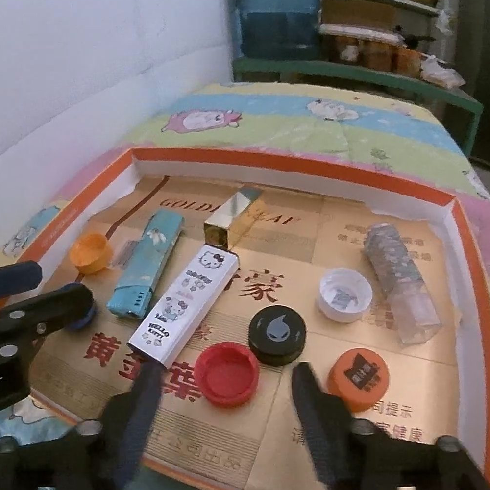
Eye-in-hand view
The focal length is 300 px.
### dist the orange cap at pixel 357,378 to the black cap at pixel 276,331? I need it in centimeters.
Roughly 4.6 cm.

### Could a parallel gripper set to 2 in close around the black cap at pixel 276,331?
yes

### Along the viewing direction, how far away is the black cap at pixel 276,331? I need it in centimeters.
Close to 14.5 cm.

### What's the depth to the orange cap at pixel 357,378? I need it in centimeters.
12.6 cm from the camera.

